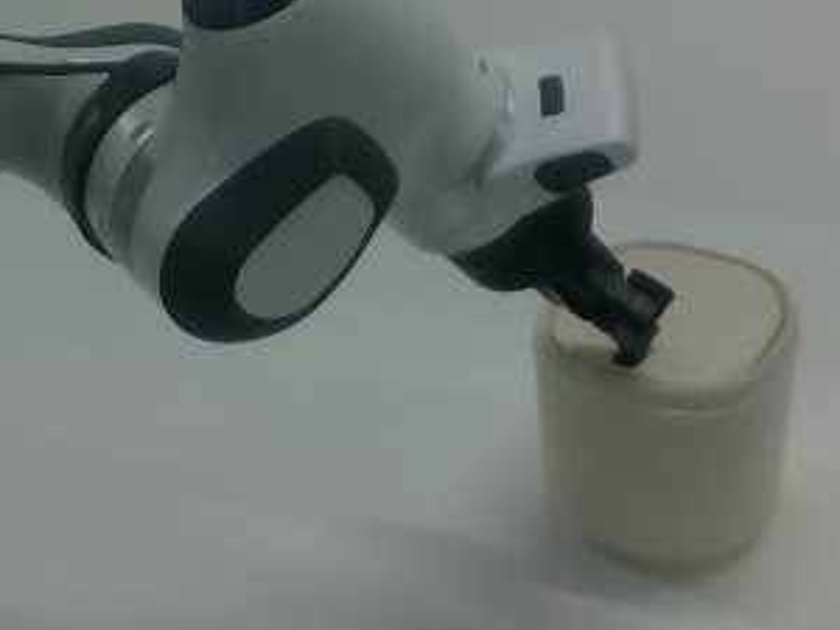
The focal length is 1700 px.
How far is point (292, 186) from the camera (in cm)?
67.9
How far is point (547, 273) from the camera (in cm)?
80.0
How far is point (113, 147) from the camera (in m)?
0.729
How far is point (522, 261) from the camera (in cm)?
79.0
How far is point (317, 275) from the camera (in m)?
0.704
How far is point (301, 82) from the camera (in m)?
0.675
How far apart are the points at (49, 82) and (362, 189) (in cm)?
15.5
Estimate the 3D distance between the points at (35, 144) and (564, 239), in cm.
24.9
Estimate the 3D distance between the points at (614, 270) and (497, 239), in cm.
7.2
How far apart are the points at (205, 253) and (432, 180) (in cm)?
11.4
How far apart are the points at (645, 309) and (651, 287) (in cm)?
1.2
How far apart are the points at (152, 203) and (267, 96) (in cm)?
6.6
